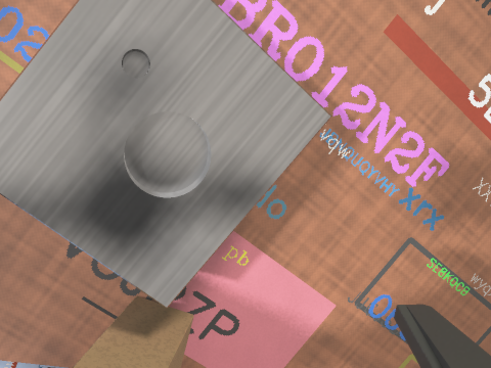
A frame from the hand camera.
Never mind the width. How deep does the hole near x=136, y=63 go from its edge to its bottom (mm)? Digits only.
9
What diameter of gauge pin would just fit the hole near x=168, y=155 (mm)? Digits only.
26
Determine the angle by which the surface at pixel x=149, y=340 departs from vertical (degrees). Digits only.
0
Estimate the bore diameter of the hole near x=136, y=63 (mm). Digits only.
8
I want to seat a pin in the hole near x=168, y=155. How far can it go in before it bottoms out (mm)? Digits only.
6
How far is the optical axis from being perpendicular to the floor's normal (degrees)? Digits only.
70
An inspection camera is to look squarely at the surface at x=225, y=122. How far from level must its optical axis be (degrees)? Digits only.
90
